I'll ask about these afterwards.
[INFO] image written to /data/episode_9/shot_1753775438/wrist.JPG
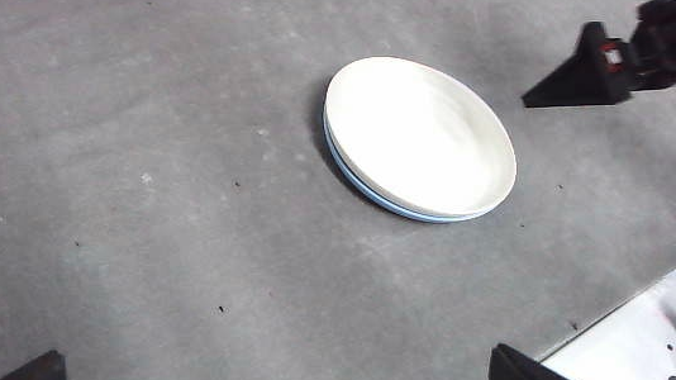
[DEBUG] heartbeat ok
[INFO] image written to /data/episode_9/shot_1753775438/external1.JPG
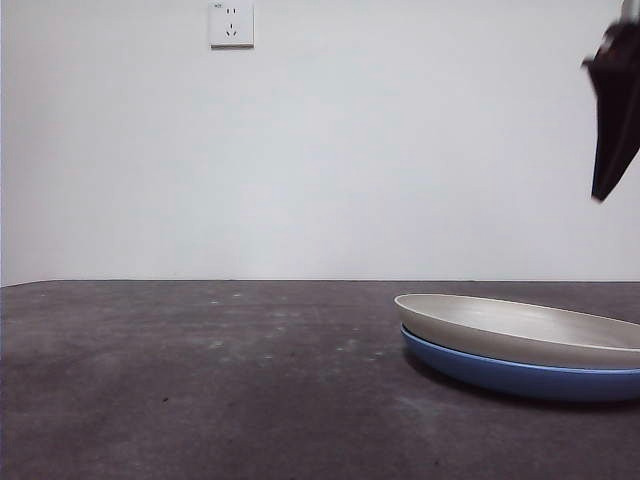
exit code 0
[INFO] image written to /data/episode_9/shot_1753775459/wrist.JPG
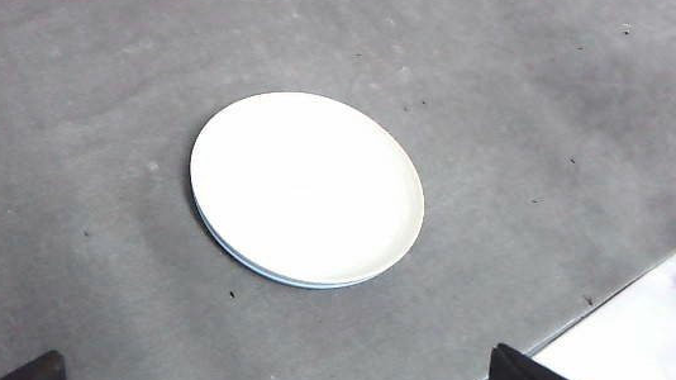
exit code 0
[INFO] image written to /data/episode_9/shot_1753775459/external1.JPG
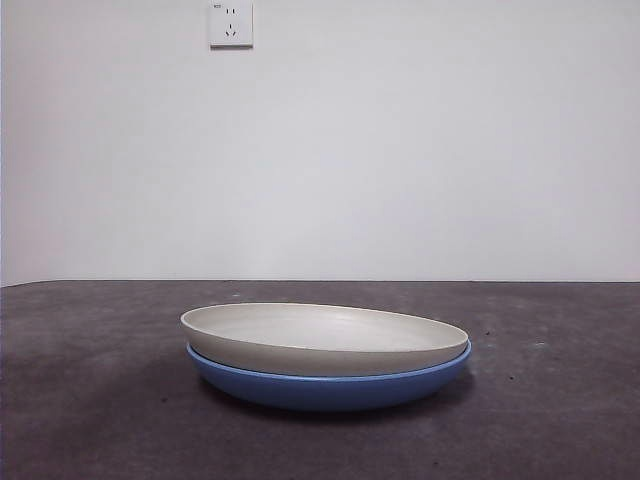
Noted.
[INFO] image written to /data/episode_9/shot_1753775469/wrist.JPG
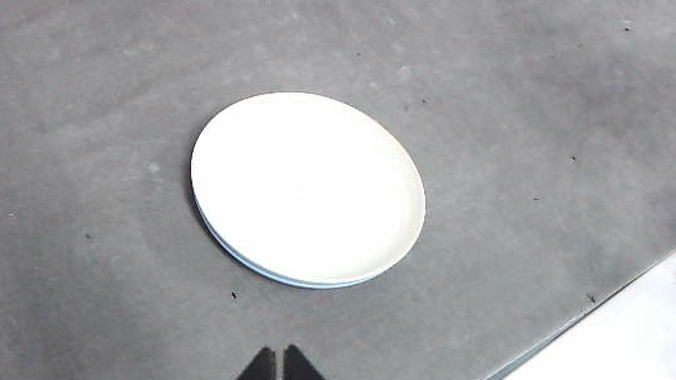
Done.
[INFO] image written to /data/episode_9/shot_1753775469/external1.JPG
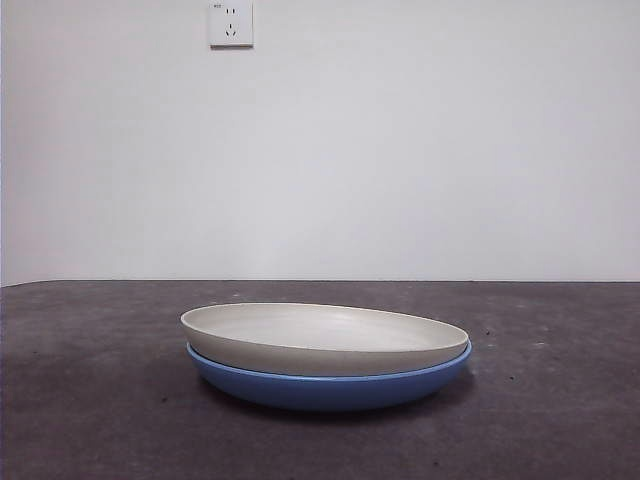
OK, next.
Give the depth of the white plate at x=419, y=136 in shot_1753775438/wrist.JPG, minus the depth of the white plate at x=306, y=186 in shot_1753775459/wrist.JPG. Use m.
0.079 m
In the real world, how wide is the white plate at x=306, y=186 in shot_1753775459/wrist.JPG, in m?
0.208 m
